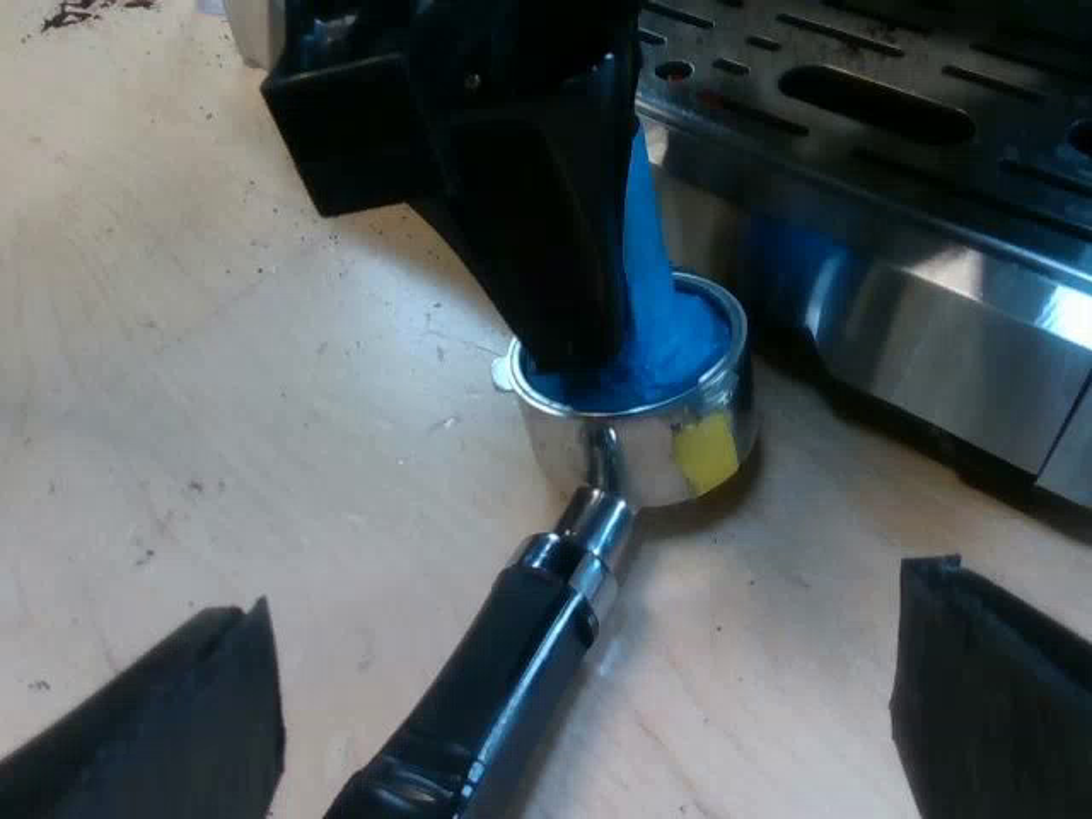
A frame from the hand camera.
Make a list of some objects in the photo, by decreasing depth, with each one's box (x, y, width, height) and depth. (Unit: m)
- silver espresso machine: [638, 0, 454, 505], 0.256 m
- silver portafilter: [326, 271, 430, 548], 0.199 m

